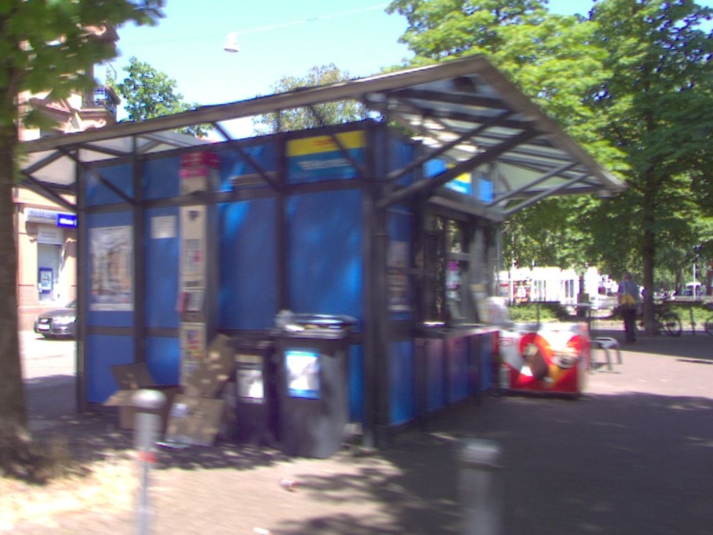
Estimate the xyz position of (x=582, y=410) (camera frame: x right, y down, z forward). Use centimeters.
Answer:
(252, 156, 854)

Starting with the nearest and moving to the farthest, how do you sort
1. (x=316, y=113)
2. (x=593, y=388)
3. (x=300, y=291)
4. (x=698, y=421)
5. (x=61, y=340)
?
(x=316, y=113), (x=300, y=291), (x=698, y=421), (x=593, y=388), (x=61, y=340)

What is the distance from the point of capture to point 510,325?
29.6ft

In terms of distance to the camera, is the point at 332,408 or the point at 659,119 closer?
the point at 332,408

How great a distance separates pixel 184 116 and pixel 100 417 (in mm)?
3564

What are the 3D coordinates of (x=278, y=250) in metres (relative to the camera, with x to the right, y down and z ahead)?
(-0.72, -0.15, 6.52)

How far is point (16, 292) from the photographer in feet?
15.4

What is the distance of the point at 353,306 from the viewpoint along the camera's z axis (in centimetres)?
623

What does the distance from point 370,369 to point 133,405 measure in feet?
7.22

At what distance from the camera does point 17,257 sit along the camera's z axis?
4.69 metres

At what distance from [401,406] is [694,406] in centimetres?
422

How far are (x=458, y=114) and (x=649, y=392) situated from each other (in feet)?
17.5

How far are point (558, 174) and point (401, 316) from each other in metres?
3.97

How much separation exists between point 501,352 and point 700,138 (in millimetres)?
12683

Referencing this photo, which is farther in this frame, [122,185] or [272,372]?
[122,185]

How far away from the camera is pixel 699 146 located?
62.0ft

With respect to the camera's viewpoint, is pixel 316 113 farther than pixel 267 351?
No

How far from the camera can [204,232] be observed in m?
6.60

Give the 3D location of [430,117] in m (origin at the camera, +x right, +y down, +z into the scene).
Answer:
(0.67, -1.34, 6.94)

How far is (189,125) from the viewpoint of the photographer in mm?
5502

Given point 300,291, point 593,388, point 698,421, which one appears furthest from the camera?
point 593,388

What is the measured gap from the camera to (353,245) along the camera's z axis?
6242 mm

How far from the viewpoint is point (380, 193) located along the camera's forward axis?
245 inches
